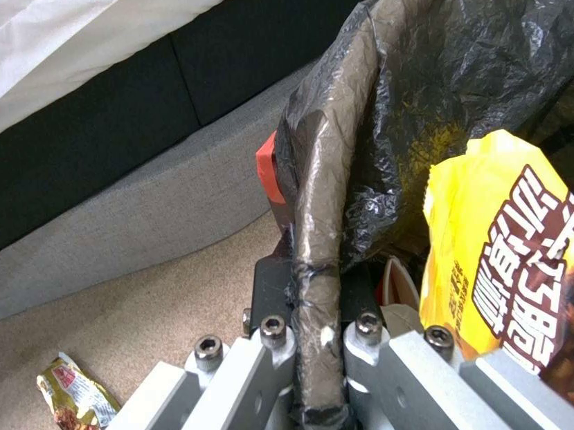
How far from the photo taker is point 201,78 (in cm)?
45.0

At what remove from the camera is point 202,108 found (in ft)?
1.542

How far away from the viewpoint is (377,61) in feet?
0.386

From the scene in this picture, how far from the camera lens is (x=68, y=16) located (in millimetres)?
286

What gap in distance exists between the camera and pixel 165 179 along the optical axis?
46.7cm

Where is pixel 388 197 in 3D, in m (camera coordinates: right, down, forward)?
(0.036, -0.005, 0.123)

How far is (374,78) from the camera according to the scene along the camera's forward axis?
4.59 inches

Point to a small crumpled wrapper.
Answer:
(75,397)

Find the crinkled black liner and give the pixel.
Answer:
(316,261)

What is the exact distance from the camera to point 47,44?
29.4cm

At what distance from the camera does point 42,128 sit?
386 millimetres
